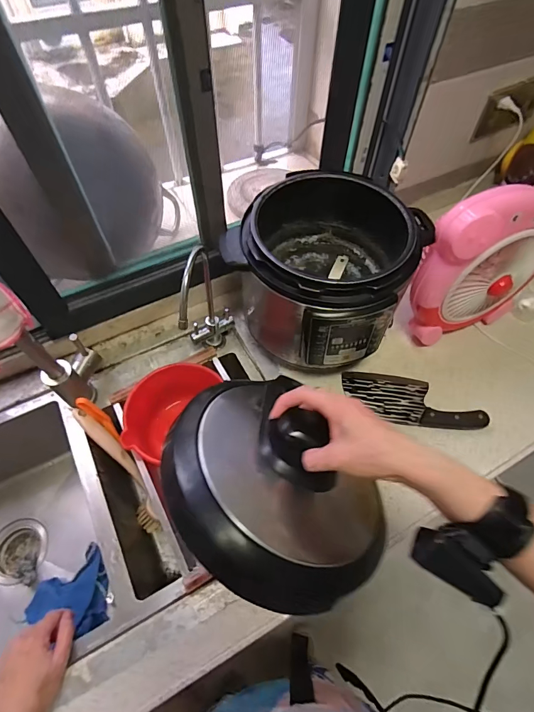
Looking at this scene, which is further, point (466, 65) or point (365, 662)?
point (365, 662)

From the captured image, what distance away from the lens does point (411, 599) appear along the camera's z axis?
3.749ft

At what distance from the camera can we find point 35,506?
0.76 m

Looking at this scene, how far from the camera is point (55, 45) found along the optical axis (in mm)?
641

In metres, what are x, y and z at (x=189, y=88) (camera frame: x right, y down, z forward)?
(-0.101, -0.349, 0.489)

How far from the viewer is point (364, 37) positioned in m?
0.53

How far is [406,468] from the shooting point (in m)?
0.31

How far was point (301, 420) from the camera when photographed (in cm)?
39.4

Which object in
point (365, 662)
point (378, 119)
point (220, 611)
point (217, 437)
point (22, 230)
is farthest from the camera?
point (365, 662)

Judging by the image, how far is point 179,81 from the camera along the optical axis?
0.48m

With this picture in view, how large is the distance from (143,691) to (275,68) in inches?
45.65

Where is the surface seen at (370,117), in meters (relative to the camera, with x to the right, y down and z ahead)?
(0.197, -0.453, 0.711)

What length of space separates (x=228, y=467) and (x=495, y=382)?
1.871 ft

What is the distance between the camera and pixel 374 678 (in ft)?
3.63

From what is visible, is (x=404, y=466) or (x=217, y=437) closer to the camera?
(x=404, y=466)

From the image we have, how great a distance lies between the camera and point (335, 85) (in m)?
0.57

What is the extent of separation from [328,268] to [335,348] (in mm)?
202

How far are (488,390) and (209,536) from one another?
23.63 inches

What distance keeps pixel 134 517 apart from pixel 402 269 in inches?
23.45

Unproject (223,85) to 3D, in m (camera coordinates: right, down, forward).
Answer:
(-0.100, -0.622, 0.863)

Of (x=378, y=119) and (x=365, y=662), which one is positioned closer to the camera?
(x=378, y=119)

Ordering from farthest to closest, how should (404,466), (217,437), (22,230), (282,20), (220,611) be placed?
(282,20)
(22,230)
(220,611)
(217,437)
(404,466)

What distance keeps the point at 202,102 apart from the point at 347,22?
225mm
